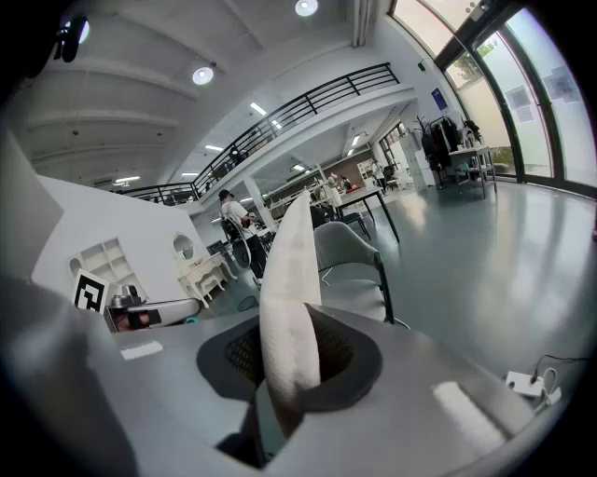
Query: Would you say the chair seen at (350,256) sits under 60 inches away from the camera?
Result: Yes
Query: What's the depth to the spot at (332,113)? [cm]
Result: It's roughly 274.2 centimetres from the lens.
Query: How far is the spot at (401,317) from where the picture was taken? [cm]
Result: 77.4 centimetres or so.
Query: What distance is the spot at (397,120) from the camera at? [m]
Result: The spot at (397,120) sits about 3.427 metres away.
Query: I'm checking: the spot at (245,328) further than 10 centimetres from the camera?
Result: No
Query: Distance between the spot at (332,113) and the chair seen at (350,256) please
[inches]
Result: 145.0 inches or so.
